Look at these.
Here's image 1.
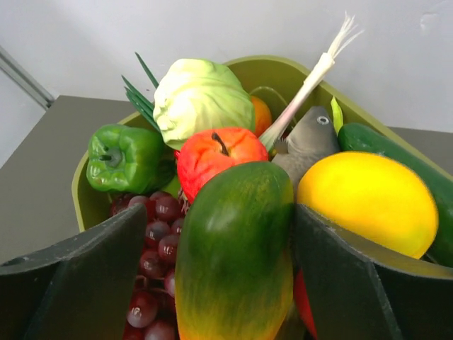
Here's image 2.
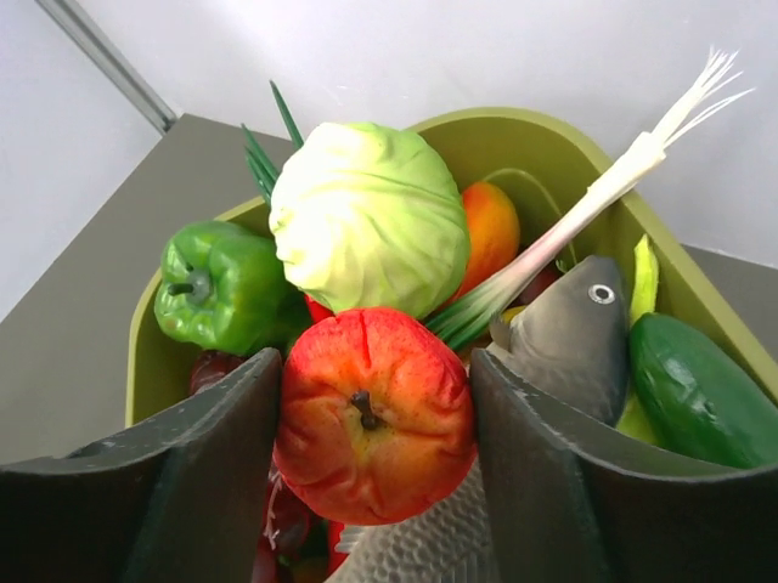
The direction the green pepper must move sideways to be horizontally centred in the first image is right.
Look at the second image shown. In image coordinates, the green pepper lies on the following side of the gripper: left.
